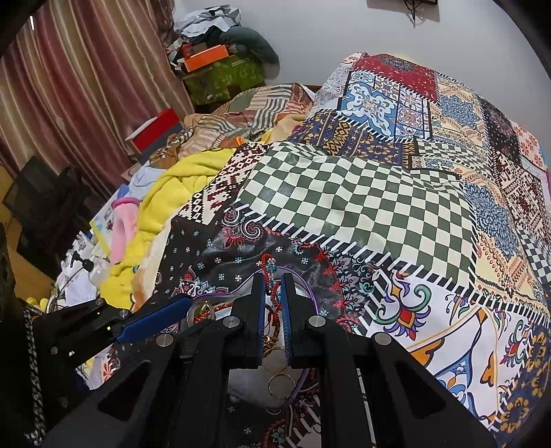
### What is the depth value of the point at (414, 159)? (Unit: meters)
~0.267 meters

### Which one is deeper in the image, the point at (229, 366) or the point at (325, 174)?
The point at (325, 174)

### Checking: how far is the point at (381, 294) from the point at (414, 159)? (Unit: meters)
~0.249 meters

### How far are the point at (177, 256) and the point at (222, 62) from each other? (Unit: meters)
~1.357 meters

